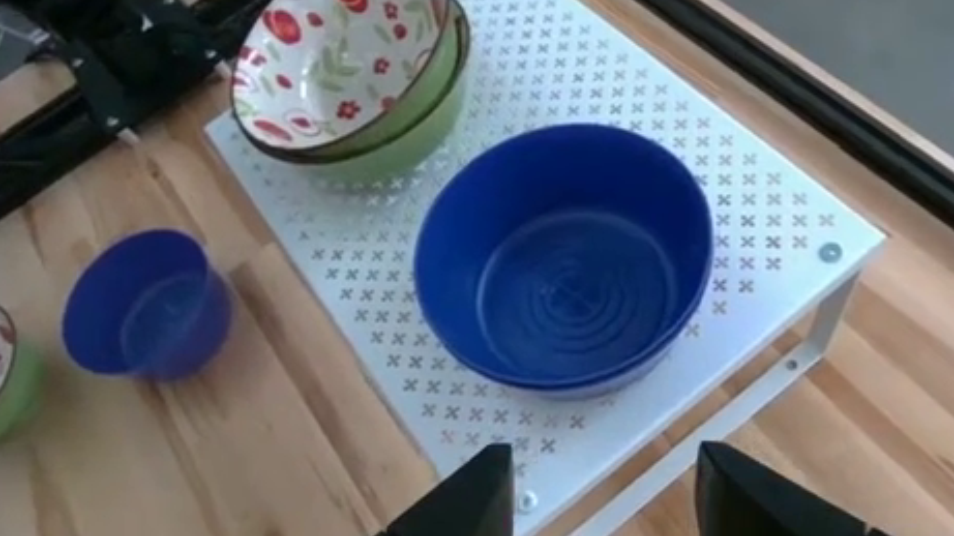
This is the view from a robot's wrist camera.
Q1. Camera distance of the blue bowl @ (561, 253)?
1. 0.62 meters 2. 0.31 meters
A1. 2

